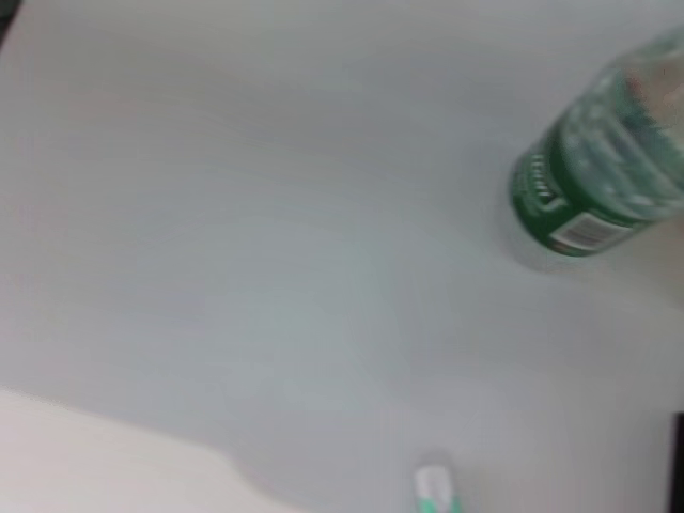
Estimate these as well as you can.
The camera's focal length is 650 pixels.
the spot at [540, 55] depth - 37 centimeters.
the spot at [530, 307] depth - 32 centimeters.
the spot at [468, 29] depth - 36 centimeters.
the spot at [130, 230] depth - 30 centimeters.
